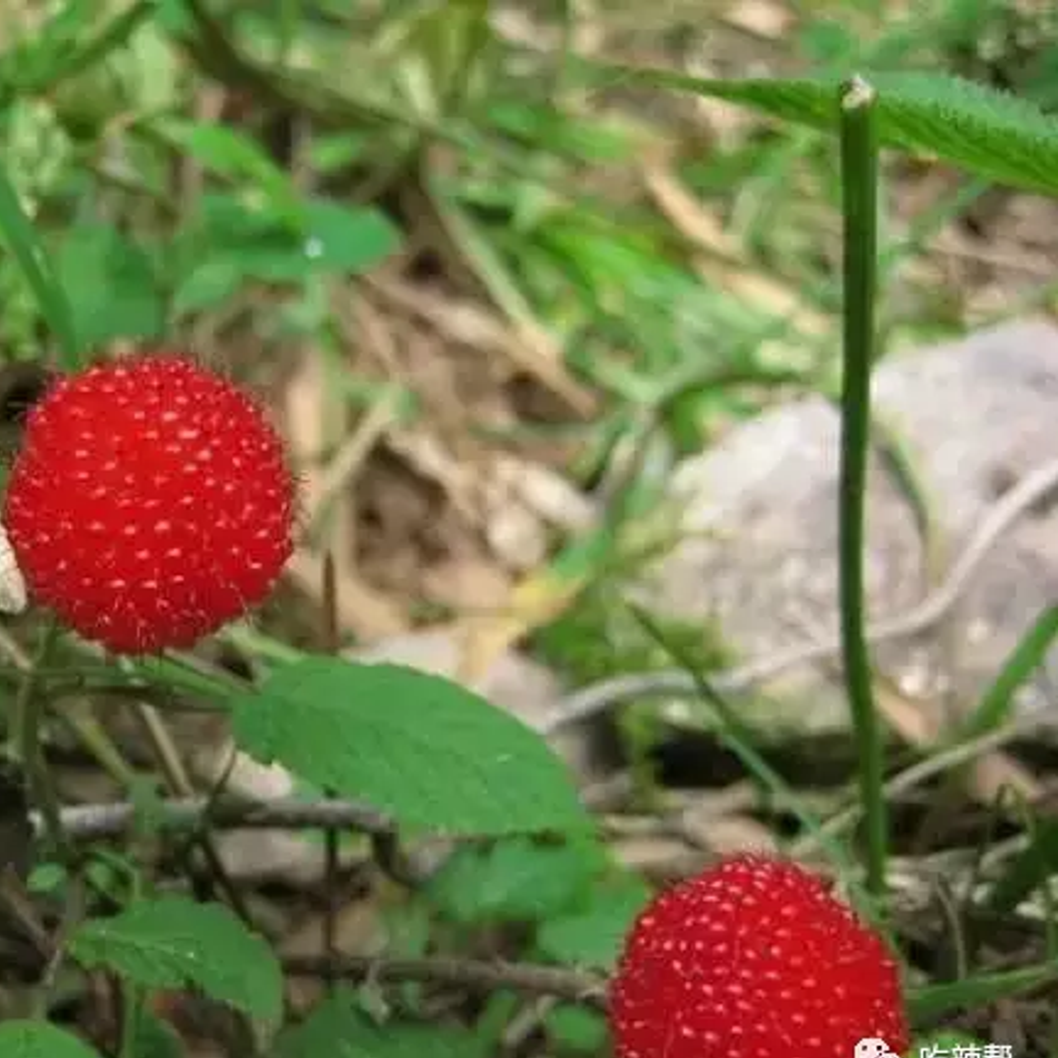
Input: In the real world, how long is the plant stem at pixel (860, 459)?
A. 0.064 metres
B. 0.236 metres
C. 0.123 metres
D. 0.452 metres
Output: A. 0.064 metres
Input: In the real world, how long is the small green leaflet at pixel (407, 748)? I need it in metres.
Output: 0.030 metres
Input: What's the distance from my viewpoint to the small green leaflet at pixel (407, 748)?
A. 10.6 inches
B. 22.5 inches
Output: A. 10.6 inches
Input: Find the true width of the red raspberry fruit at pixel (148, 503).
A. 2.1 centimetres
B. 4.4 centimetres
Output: A. 2.1 centimetres
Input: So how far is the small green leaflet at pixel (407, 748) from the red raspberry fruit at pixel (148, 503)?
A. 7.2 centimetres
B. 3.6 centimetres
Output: B. 3.6 centimetres
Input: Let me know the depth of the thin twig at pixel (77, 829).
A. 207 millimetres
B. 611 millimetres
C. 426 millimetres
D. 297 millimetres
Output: D. 297 millimetres
